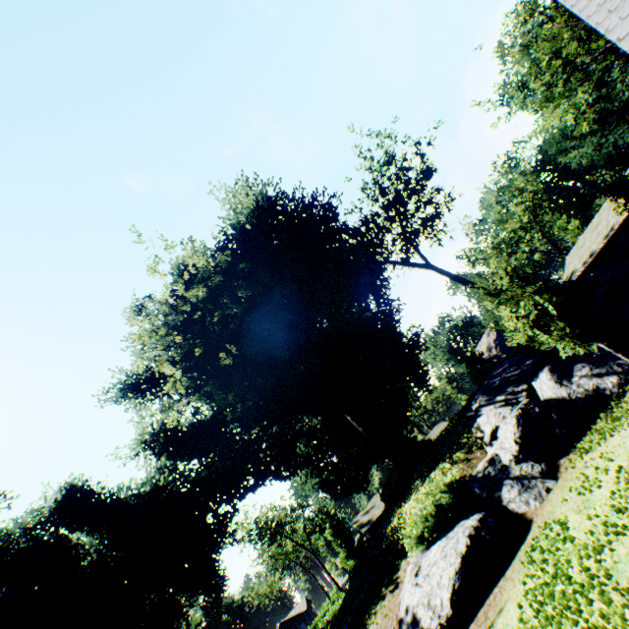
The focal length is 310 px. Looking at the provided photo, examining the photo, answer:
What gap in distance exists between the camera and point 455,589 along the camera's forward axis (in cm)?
787

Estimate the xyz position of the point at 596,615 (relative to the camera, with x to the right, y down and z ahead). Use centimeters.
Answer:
(383, 410, 428)

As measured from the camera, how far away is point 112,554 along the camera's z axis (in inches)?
1046

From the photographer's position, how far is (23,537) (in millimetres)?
22719

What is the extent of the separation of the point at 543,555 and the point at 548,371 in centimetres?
659

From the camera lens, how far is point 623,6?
366cm

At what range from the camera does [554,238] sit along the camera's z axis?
7612 cm

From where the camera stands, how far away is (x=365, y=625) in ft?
34.7

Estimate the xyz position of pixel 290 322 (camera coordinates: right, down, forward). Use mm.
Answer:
(-1946, 675, 25422)

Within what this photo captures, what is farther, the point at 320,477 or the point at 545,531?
the point at 320,477

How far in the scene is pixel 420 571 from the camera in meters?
9.16

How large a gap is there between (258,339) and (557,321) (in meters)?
22.2

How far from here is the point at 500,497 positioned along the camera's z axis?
9.54 m

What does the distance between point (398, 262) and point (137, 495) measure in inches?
1214

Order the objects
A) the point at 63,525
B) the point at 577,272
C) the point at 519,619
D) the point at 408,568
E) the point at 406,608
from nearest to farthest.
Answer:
the point at 519,619
the point at 406,608
the point at 408,568
the point at 63,525
the point at 577,272

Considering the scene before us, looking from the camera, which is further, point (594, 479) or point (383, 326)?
point (383, 326)

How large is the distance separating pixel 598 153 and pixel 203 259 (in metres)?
83.6

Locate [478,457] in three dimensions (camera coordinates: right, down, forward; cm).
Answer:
(633, 553, 1216)

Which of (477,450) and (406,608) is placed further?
(477,450)

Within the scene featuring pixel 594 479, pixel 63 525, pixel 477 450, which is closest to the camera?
pixel 594 479

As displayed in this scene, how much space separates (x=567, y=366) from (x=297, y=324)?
20.6 metres

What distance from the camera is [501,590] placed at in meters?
7.12

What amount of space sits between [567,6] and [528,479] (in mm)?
10974
